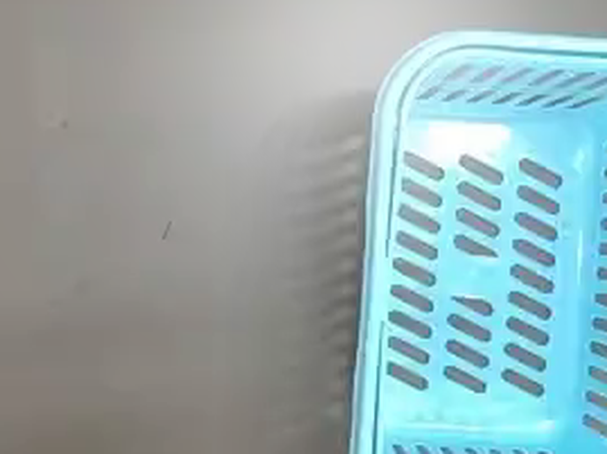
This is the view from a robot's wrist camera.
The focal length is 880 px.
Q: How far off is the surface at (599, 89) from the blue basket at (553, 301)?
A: 16.1 cm
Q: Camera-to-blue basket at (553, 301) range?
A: 62.2 cm
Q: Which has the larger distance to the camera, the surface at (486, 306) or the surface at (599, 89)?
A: the surface at (486, 306)
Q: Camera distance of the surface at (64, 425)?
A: 59.1 cm
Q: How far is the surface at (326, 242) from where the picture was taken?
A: 60.7 cm
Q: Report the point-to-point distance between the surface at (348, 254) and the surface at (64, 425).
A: 23.1 cm
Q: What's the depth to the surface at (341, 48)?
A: 60.3 cm
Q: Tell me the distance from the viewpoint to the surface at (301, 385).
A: 60.8 cm
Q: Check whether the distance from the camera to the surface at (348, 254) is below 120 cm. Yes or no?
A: yes
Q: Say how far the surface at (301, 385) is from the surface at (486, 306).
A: 13.9 cm
